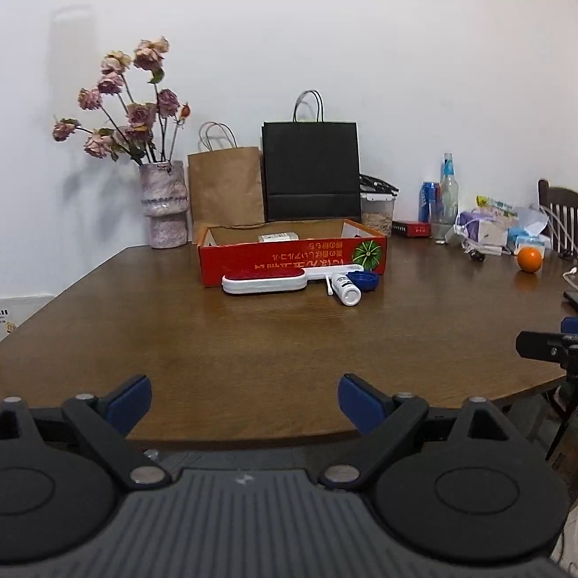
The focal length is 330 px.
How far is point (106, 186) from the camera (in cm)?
94.5
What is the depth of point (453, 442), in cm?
6.4
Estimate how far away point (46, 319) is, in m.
0.472
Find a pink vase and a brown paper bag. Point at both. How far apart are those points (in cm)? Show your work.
Pink vase: at (164, 193), depth ≈ 83.5 cm
Brown paper bag: at (224, 177), depth ≈ 87.7 cm
Difference in the image plane ≈ 16.5 cm
Depth difference = 87.7 - 83.5 = 4.2 cm
Straight-line distance = √(difference in the image plane² + depth difference²) = √(16.5² + 4.2²) = 17.0 cm
